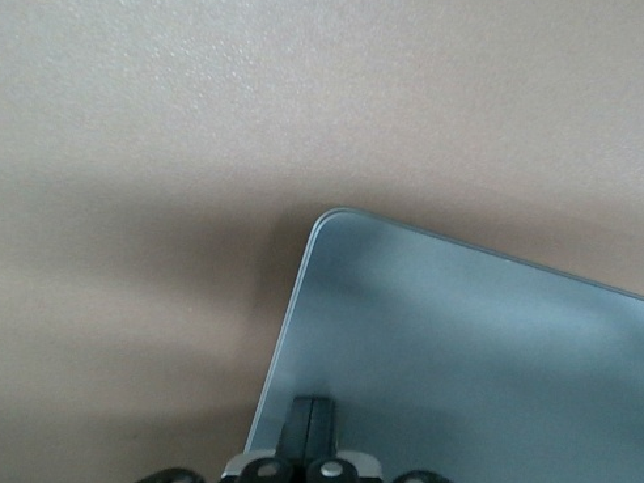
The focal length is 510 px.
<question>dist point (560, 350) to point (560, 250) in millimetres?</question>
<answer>Somewhere around 34 millimeters.</answer>
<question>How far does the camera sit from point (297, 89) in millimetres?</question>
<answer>The camera is 150 millimeters from point (297, 89).</answer>
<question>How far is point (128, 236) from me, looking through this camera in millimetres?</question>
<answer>Looks like 153 millimeters.</answer>
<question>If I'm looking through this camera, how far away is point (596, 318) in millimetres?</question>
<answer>I'd estimate 169 millimeters.</answer>
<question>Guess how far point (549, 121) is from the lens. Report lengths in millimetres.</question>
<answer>I'd estimate 159 millimeters.</answer>
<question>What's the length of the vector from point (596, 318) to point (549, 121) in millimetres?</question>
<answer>approx 69 millimeters</answer>
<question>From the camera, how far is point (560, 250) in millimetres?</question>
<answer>Roughly 168 millimeters.</answer>
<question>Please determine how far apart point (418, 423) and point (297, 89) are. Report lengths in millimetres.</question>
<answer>~115 millimeters</answer>
